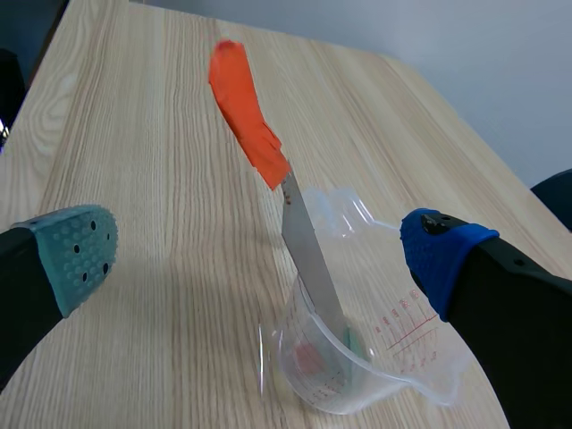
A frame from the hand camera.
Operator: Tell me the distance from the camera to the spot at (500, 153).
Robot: Close to 73.0 centimeters.
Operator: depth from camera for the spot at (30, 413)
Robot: Its depth is about 16.9 centimeters.
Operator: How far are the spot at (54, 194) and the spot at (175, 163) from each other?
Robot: Straight line: 9.8 centimeters.
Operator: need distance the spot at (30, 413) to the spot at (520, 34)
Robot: It comes to 79.7 centimeters.
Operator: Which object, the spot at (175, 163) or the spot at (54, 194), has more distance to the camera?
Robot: It's the spot at (175, 163).
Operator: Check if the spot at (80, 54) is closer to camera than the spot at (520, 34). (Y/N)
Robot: Y
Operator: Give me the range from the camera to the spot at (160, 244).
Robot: That's 25.4 centimeters.
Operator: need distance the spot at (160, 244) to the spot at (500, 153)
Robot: 73.1 centimeters or so.
